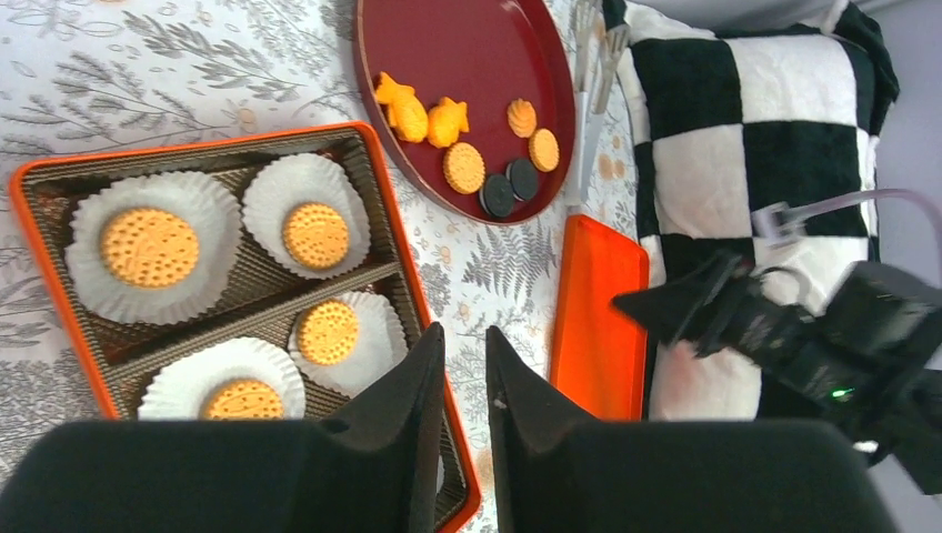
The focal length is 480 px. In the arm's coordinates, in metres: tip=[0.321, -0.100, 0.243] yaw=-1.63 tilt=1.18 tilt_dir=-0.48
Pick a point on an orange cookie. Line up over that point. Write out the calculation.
Orange cookie: at (148, 239)
Where the gripper would land: (245, 332)
Offset right in the image ~ -0.049 m
Offset up in the image ~ 0.053 m
Image right, in the arm's axes = (cos(yaw), sin(yaw)) = (cos(-1.63), sin(-1.63)) = (-0.059, -0.998)
Image up, in the arm's axes = (-sin(yaw), cos(yaw)) = (0.998, -0.059)
Move = offset right * image right + offset up * image up = -0.049 * (-0.059, -0.998) + 0.053 * (0.998, -0.059) = (0.056, 0.046) m
New position = tip + move = (0.321, -0.100) + (0.056, 0.046) = (0.377, -0.054) m
Distance to move = sqrt(0.056**2 + 0.046**2) = 0.072 m
Lined up to begin with (within 0.02 m)? 0.072 >= 0.02, so no
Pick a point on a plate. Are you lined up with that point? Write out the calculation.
Plate: at (475, 50)
Where the gripper would land: (245, 332)
Offset right in the image ~ 0.224 m
Offset up in the image ~ 0.295 m
Image right, in the arm's axes = (cos(yaw), sin(yaw)) = (cos(-1.63), sin(-1.63)) = (-0.059, -0.998)
Image up, in the arm's axes = (-sin(yaw), cos(yaw)) = (0.998, -0.059)
Move = offset right * image right + offset up * image up = 0.224 * (-0.059, -0.998) + 0.295 * (0.998, -0.059) = (0.281, -0.241) m
New position = tip + move = (0.321, -0.100) + (0.281, -0.241) = (0.602, -0.341) m
Distance to move = sqrt(0.281**2 + (-0.241)**2) = 0.370 m
Lined up (within 0.02 m)? 0.370 >= 0.02, so no
